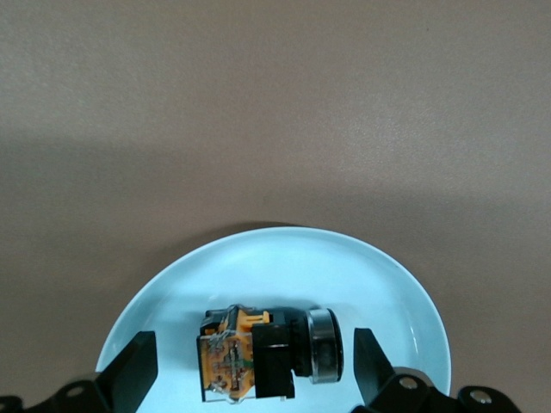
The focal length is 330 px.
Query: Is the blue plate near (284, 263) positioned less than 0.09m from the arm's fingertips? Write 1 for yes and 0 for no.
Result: 1
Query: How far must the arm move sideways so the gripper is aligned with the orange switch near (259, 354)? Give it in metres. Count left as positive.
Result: -0.002
